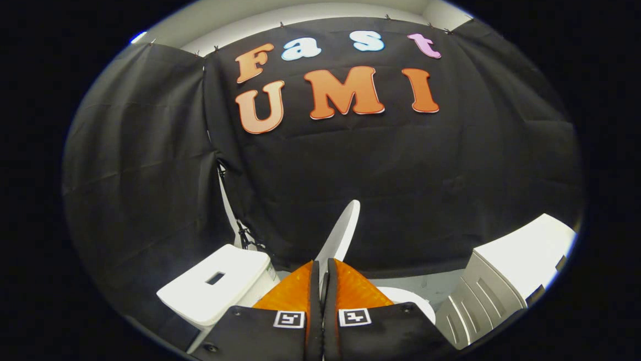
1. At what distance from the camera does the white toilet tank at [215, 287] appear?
It's roughly 32.1 cm from the lens.
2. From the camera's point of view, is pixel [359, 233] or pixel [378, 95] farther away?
Pixel [359, 233], I'd say.
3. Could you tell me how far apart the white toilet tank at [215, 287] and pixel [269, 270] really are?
Just about 20.8 cm.
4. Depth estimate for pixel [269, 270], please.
The camera is 50.1 cm from pixel [269, 270].
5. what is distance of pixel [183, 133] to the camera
Roughly 85.6 cm from the viewpoint.
